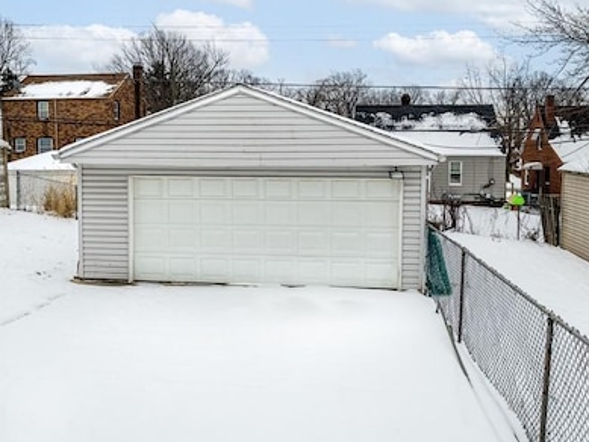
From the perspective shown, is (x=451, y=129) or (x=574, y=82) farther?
(x=451, y=129)

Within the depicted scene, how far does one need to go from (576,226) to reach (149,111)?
3189 cm

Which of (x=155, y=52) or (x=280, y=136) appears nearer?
(x=280, y=136)

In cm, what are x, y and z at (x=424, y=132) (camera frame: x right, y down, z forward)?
(791, -546, 3771)

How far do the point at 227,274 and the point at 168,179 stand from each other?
2.06 metres

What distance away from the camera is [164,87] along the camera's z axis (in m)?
43.3

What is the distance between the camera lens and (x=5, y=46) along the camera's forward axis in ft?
159

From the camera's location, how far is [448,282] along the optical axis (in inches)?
359

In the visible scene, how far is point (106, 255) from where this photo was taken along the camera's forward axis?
36.5 feet

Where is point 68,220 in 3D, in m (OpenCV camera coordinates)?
(-7.66, -0.02, 20.08)

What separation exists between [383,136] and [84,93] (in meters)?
29.4

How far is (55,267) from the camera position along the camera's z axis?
1228 cm

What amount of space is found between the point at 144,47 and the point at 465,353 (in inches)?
1618

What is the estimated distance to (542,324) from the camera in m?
6.47

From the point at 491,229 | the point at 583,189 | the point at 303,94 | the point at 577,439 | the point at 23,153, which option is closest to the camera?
the point at 577,439

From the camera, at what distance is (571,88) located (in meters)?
18.9

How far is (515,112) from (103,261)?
41.8 m

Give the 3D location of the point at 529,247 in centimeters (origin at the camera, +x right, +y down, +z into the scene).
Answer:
(701, 76, 1903)

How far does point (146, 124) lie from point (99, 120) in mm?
26473

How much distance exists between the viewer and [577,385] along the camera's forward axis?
22.4 feet

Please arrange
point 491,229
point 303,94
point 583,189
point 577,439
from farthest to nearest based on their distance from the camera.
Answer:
1. point 303,94
2. point 491,229
3. point 583,189
4. point 577,439

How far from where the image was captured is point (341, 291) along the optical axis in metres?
10.6
